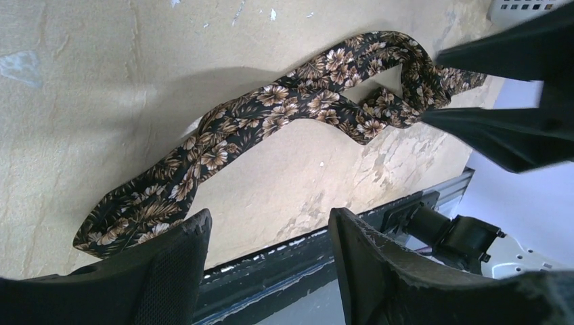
How far are the tips of the gripper jaws from the long brown flower-print fabric necktie at pixel (144,206)? Don't use digits.
Ten centimetres.
